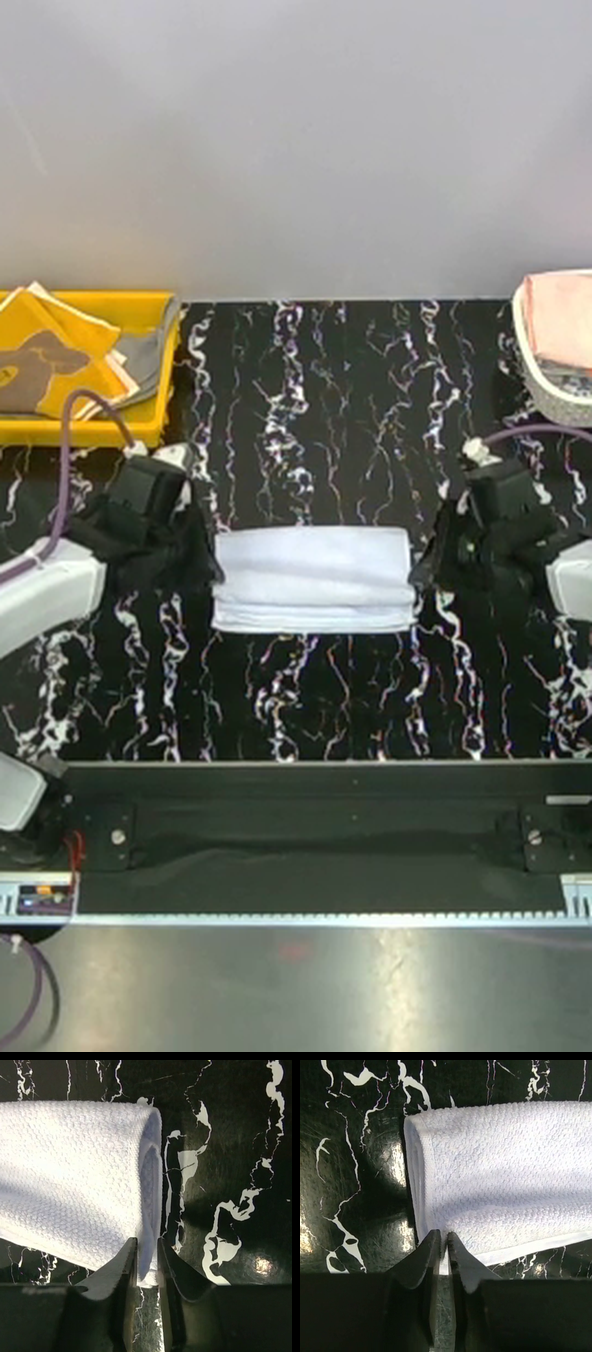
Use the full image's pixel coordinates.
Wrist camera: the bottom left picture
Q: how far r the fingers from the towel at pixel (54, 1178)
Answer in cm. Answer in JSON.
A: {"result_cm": 8.4}
